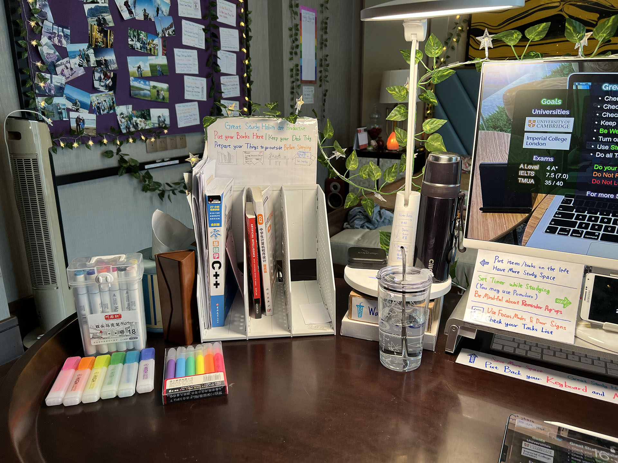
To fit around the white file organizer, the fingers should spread 21.4 cm.
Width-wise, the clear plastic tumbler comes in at 7.9 cm.
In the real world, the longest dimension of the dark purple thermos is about 23.8 cm.
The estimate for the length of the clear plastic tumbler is 17.6 cm.
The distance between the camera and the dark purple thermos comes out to 110.7 cm.
